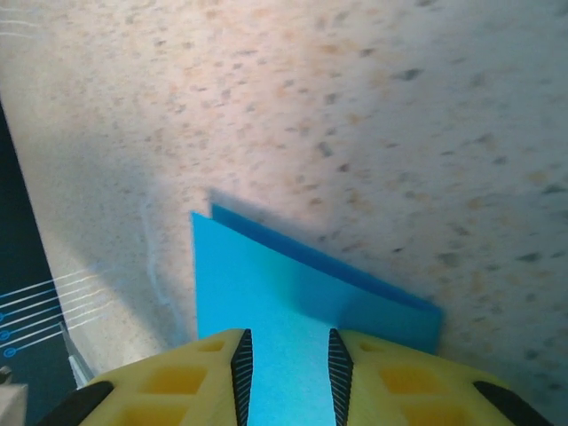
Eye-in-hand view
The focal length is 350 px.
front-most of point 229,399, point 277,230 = point 229,399
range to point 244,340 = 3.2 in
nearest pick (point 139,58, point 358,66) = point 358,66
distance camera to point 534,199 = 2.4 in
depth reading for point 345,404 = 2.8 in
